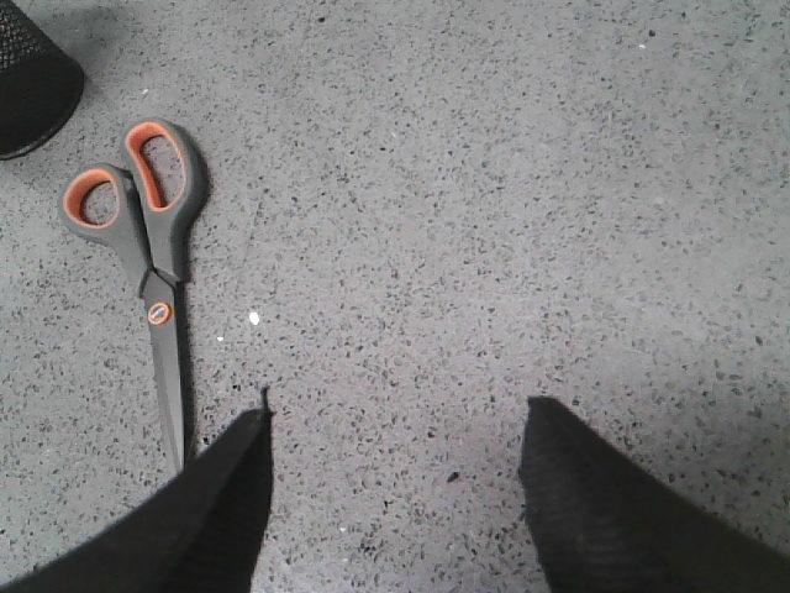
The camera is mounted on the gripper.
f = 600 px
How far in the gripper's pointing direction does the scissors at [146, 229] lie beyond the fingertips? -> Around 198 mm forward.
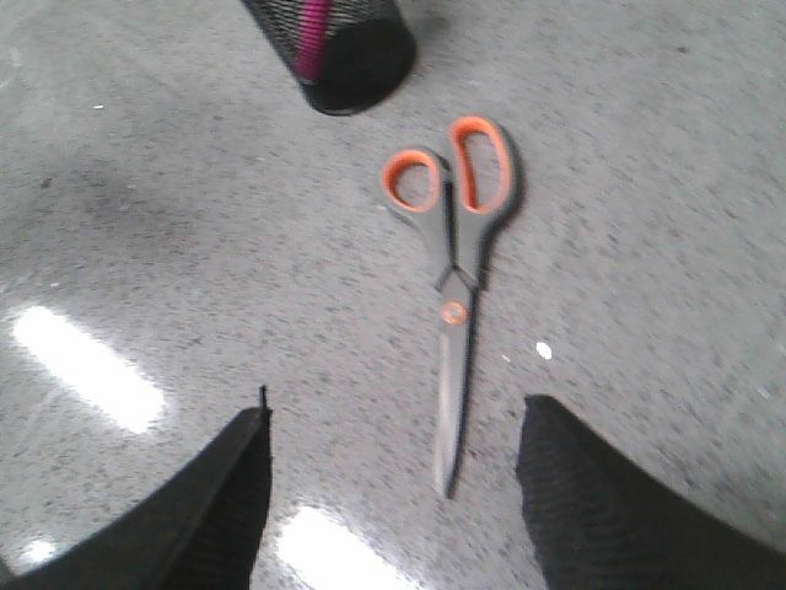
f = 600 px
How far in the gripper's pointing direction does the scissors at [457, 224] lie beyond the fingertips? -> Around 198 mm forward.
